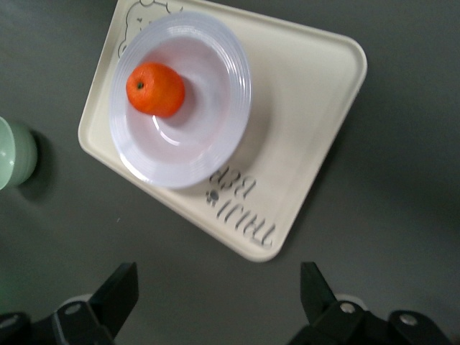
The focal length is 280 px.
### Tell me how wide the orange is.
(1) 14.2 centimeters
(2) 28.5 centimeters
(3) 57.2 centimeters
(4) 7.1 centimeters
4

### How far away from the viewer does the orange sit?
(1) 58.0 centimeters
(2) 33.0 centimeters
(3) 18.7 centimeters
2

